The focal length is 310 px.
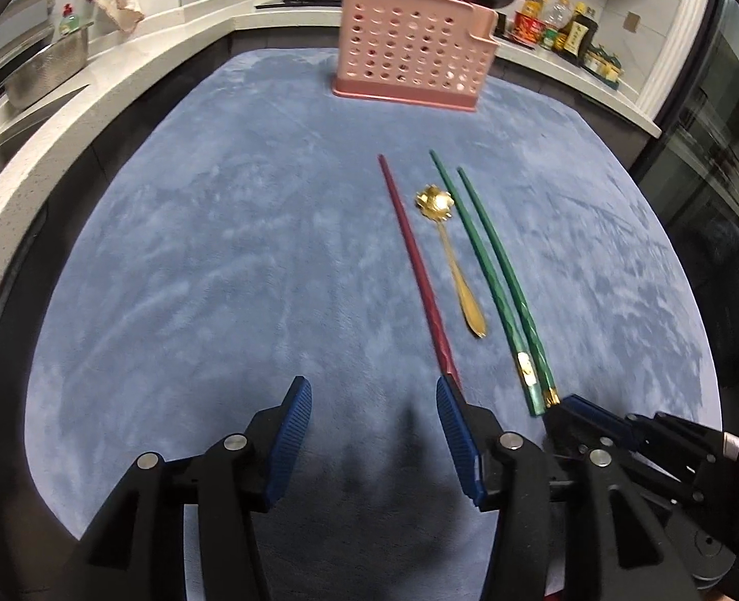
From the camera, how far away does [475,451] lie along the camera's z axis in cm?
7.6

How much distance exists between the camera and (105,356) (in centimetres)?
14.3

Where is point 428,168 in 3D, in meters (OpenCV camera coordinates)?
(0.051, -0.116, 0.255)

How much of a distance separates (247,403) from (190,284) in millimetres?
85

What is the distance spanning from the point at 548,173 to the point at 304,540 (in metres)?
0.390

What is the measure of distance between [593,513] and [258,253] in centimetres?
20.7

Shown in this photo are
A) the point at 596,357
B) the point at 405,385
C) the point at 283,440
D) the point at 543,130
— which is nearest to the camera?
the point at 283,440

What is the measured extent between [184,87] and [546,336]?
2.071ft

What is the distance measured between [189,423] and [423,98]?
39.2cm

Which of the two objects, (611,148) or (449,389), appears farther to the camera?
(611,148)

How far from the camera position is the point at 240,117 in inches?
10.74

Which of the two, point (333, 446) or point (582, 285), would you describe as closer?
point (333, 446)

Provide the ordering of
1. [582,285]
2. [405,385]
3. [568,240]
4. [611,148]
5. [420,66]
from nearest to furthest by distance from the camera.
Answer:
[405,385] < [582,285] < [568,240] < [420,66] < [611,148]

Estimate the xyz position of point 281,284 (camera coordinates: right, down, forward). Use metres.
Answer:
(-0.052, -0.009, 0.182)

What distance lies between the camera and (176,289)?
17.1 centimetres

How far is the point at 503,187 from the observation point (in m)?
0.259

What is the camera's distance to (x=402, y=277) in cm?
19.5

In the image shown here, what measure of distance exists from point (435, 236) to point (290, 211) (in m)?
0.104

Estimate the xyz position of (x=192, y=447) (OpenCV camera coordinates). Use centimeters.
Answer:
(-9.2, 7.6, 13.1)

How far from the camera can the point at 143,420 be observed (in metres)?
0.131

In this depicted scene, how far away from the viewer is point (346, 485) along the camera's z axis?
0.134m

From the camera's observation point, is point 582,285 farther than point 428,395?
Yes

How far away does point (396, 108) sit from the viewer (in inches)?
12.21
